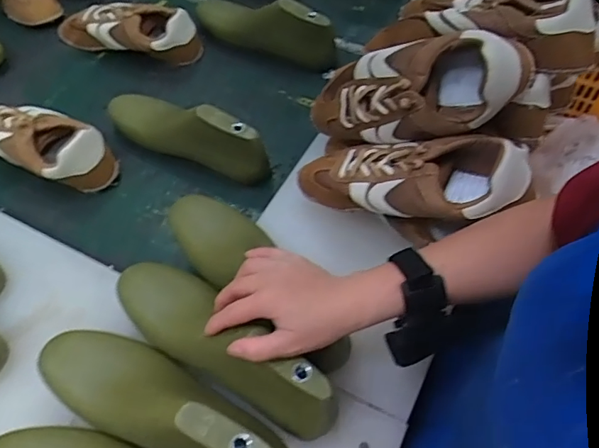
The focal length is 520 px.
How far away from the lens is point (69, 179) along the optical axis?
67.9cm

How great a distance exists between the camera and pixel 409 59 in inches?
20.35

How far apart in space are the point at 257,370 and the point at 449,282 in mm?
176

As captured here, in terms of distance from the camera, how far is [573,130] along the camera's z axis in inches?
41.13

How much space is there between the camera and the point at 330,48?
858 millimetres

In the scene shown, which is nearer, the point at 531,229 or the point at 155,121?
the point at 531,229

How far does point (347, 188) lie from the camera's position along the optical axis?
54.6 centimetres

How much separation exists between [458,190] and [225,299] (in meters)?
0.270

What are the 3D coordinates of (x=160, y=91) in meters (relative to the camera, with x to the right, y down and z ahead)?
(-0.228, -0.217, 0.842)

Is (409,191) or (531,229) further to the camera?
(409,191)

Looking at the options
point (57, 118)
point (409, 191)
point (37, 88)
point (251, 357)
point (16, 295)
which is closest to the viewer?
point (251, 357)

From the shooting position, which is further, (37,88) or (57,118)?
(37,88)

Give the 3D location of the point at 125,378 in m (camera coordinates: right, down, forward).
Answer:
(-0.161, 0.143, 0.477)

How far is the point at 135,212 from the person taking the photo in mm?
684

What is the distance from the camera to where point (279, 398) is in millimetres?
442

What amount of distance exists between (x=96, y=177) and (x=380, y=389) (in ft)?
1.495

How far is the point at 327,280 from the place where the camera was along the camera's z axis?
443 mm

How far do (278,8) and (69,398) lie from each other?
60.5 centimetres

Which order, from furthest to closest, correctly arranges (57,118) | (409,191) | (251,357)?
1. (57,118)
2. (409,191)
3. (251,357)

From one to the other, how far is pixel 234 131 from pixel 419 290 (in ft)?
1.094

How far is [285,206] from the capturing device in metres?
0.599

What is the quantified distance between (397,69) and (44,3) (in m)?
0.702

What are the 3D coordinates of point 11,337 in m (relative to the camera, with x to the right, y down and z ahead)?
(-0.301, 0.118, 0.538)
